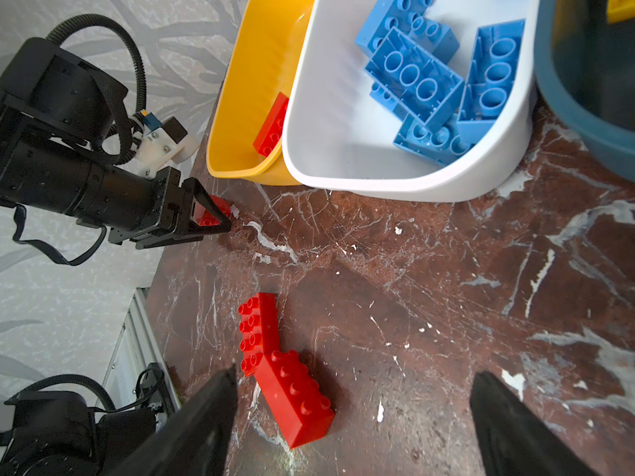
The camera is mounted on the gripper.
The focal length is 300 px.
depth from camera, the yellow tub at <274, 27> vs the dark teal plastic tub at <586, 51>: farther
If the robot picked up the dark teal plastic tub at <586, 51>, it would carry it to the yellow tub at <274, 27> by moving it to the left in the frame.
